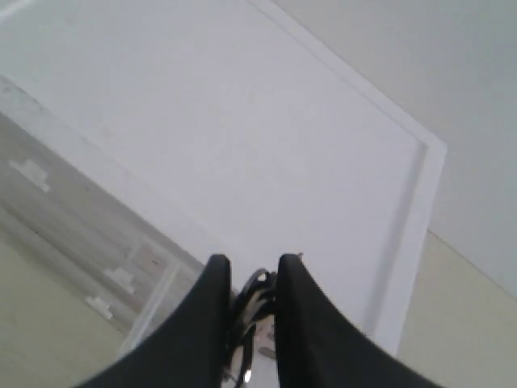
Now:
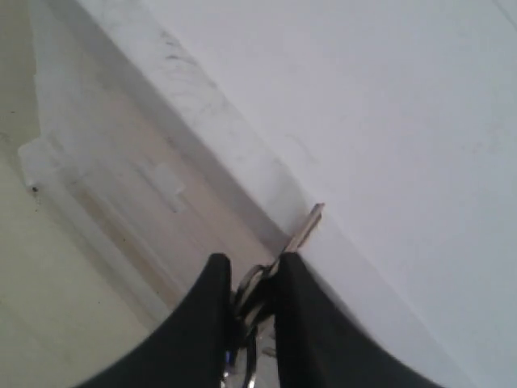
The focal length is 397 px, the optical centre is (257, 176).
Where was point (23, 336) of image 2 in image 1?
out of view
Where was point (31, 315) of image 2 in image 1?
out of view
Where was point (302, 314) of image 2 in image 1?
on the gripper
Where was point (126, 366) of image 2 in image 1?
on the gripper
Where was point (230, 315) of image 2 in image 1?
on the gripper
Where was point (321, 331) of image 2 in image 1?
on the gripper
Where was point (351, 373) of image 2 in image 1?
on the gripper
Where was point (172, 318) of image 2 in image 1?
on the gripper
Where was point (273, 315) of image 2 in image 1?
on the gripper
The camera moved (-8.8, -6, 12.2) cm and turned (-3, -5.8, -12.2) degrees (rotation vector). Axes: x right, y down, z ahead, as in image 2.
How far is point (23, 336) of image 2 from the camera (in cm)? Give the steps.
Same point in image 1: out of view, so can't triangulate
Depth by eye: about 27.8 cm
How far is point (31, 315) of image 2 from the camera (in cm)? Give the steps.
Same point in image 1: out of view, so can't triangulate
Depth by eye: about 28.4 cm
